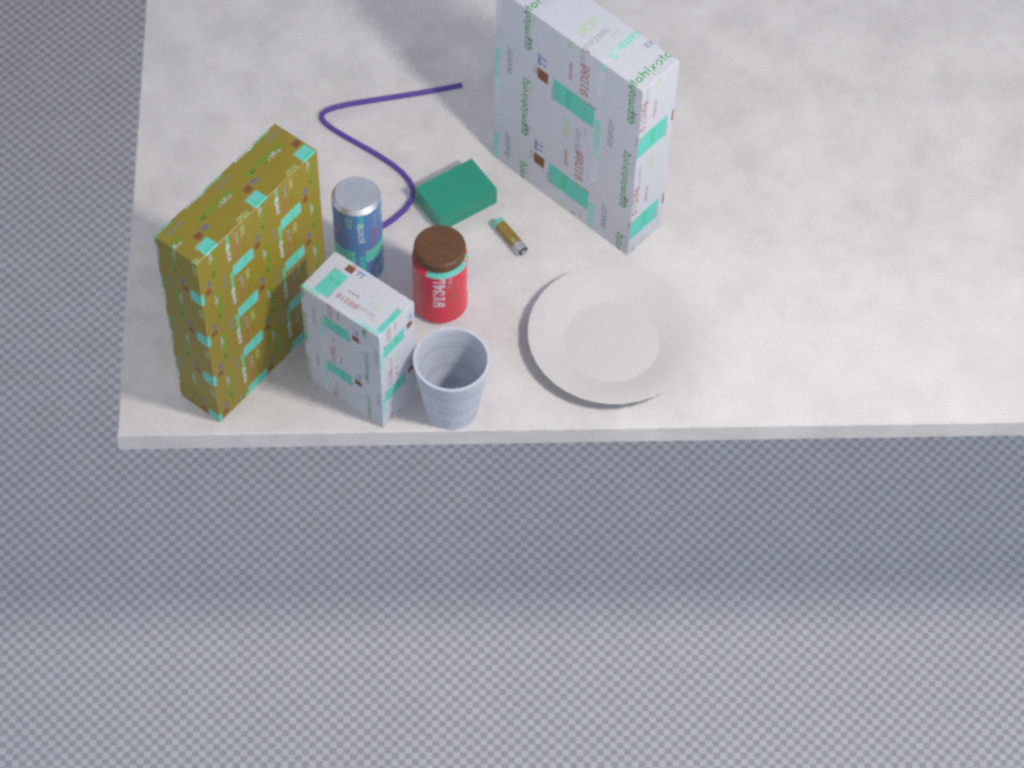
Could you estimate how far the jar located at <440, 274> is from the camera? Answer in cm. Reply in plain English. About 264cm from the camera.
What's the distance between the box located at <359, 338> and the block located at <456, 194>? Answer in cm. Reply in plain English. Around 32cm, point to point.
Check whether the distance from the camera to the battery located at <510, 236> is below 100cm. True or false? False.
